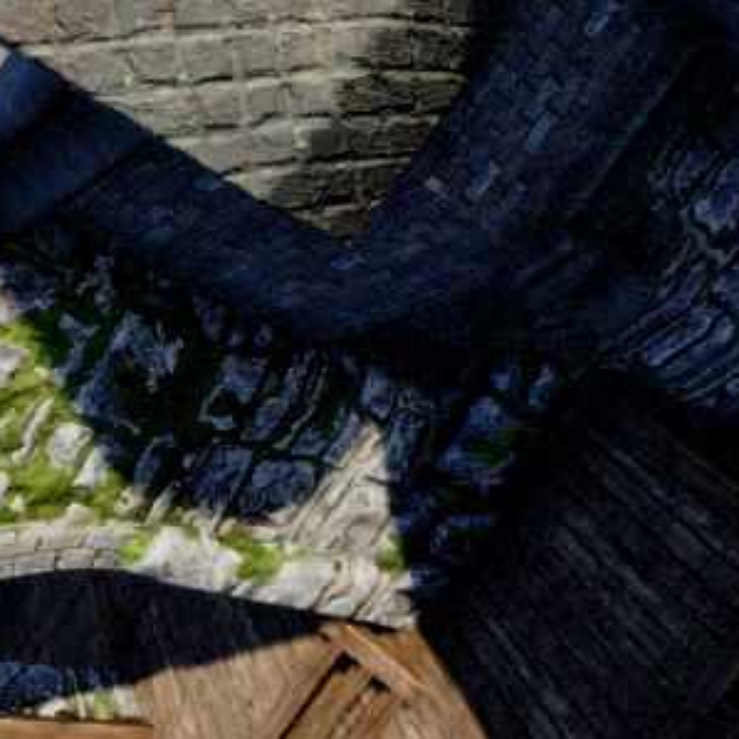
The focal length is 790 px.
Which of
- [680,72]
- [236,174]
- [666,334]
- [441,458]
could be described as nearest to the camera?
[236,174]

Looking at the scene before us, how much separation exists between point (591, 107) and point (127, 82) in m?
2.60

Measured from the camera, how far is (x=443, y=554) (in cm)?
707

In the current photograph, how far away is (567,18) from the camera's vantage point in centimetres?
393

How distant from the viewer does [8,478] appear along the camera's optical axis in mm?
5439

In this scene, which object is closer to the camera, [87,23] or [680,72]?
[87,23]

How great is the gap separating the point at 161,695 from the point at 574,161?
7.31m

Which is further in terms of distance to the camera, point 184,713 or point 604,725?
point 184,713

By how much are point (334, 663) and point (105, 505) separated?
10.8 ft

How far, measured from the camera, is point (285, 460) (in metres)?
6.30

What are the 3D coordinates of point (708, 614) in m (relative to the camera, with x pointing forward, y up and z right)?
(5.52, -1.75, 2.45)

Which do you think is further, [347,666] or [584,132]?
[347,666]

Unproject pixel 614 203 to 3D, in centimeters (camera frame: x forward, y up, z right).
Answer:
(478, 106, 157)

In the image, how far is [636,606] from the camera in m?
5.95

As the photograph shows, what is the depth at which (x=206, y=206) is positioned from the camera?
4.54 meters

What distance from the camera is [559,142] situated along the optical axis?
4301 mm

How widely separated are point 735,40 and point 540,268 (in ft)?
5.48

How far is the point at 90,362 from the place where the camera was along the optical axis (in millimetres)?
5260

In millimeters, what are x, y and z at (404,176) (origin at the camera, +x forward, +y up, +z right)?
(4057, 1009, 200)

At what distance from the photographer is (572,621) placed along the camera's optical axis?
632 cm

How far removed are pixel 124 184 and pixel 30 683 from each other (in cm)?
628

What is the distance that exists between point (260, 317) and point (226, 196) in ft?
4.59

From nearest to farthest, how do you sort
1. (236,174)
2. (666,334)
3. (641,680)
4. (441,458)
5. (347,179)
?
1. (236,174)
2. (347,179)
3. (641,680)
4. (666,334)
5. (441,458)
